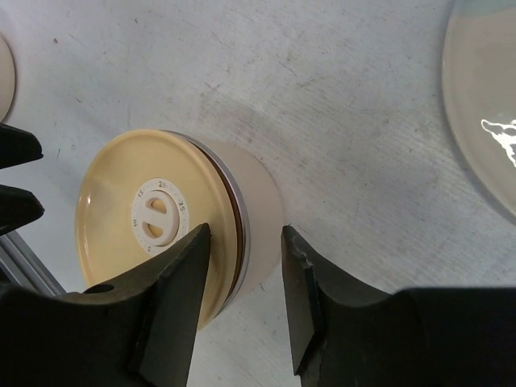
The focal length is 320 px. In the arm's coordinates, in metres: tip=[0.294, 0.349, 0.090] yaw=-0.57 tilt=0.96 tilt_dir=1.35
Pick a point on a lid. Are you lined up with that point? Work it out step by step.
Lid: at (151, 187)
Going straight down, the gripper lands at: (244, 233)
Gap right in the picture ≈ -0.059 m
Gap up in the picture ≈ 0.022 m
Picture right, in the arm's axes = (cos(yaw), sin(yaw)) = (cos(-0.57), sin(-0.57)) = (0.842, -0.540)
Picture up, in the arm's axes = (-sin(yaw), cos(yaw)) = (0.540, 0.842)
Move = gap right × picture right + gap up × picture up = -0.059 × (0.842, -0.540) + 0.022 × (0.540, 0.842) = (-0.038, 0.050) m
New position = tip + move = (0.294, 0.349) + (-0.038, 0.050) = (0.256, 0.399) m
Distance to move = √((-0.038)² + 0.050²) = 0.063 m
Lined up (within 0.02 m)? 0.063 ≥ 0.02, so no
